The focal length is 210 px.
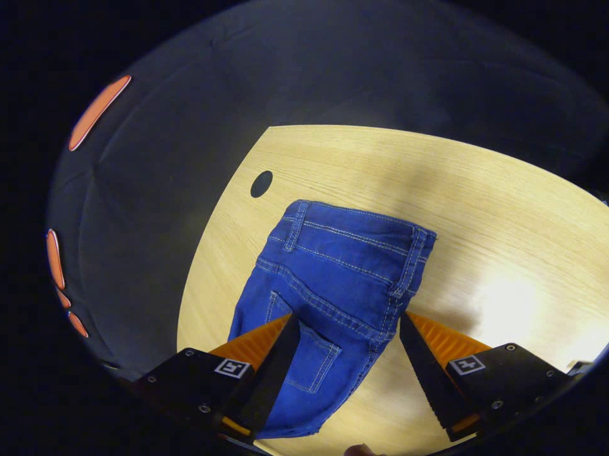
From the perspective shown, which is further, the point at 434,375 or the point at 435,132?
the point at 435,132

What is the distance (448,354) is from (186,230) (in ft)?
1.54

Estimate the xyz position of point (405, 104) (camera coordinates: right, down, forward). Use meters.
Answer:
(0.252, -0.393, 0.406)

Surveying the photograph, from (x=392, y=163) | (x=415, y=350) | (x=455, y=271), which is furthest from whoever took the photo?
(x=392, y=163)

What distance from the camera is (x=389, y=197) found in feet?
0.61

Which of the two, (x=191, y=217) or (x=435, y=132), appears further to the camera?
(x=435, y=132)

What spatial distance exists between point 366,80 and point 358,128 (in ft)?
0.90

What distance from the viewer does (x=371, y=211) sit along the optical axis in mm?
193

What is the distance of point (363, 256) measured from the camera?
0.16m

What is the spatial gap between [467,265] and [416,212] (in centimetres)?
7.2

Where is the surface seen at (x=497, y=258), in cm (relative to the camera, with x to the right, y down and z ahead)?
(14.8, 2.7, 10.4)

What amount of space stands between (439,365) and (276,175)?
330 millimetres

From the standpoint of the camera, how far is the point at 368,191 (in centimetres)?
20.2

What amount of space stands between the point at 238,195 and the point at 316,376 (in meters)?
0.35

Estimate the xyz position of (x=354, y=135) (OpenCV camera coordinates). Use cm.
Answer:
(6.3, -14.5, 24.7)

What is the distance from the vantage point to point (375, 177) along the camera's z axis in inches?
7.99

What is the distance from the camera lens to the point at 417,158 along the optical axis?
179 mm

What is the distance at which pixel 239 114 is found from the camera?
348mm

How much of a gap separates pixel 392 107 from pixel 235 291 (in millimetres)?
599

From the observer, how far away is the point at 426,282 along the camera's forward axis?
0.453 ft

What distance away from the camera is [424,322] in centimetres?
10.2

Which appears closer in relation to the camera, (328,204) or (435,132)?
(328,204)

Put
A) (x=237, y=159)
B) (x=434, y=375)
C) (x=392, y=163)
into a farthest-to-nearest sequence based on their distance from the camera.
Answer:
1. (x=237, y=159)
2. (x=392, y=163)
3. (x=434, y=375)
